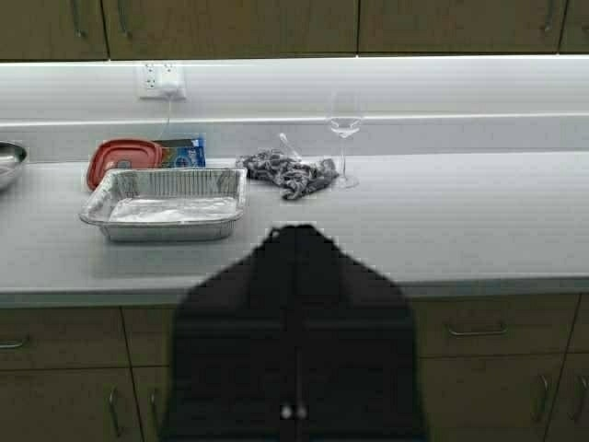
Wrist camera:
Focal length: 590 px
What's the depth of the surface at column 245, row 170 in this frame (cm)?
~112.7 centimetres

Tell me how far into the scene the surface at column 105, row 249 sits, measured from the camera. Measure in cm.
~96.1 centimetres

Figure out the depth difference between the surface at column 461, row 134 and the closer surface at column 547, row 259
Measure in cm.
~42.0 centimetres

